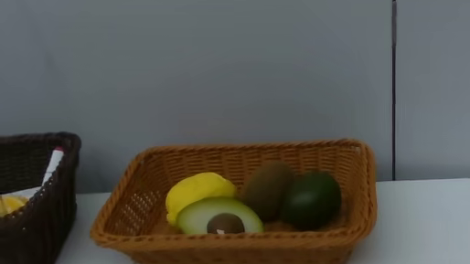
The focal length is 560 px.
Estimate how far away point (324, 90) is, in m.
0.67
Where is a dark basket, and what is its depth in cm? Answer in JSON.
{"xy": [32, 225], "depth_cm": 57.4}
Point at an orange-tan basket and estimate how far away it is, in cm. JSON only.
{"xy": [239, 247], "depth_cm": 52.6}
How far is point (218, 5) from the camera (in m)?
0.61
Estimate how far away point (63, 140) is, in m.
0.69
